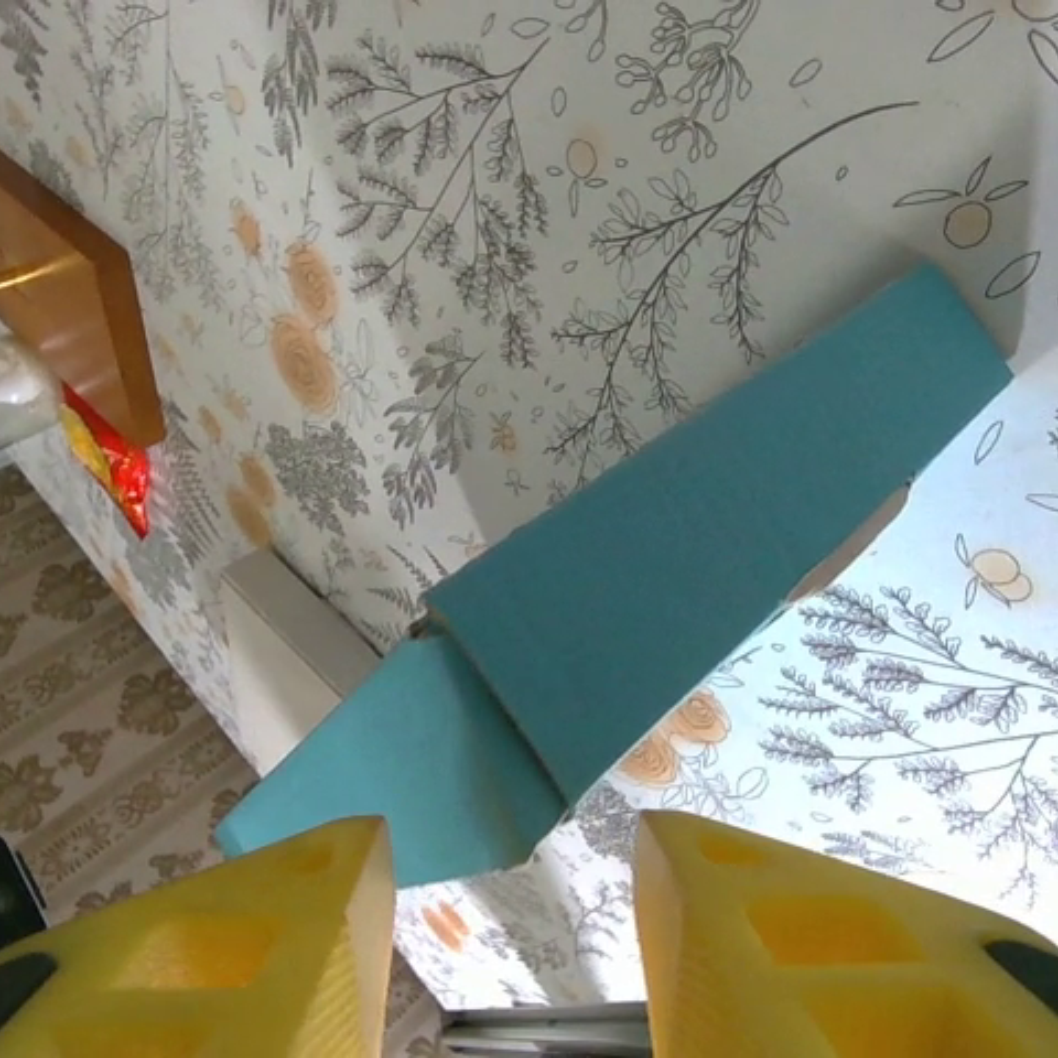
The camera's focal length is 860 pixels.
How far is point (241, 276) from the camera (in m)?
0.345
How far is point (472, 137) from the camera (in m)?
0.227
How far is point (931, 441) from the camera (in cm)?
14.8
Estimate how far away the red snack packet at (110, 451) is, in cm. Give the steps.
Actual size ≈ 8.3 cm
Opposite edges: (62, 390), (147, 499)
Apparent size = √((147 − 62)² + (499 − 390)²) = 138 px
Depth = focal length × actual size / apparent size = 860 × 8.3 / 138 = 51.7 cm
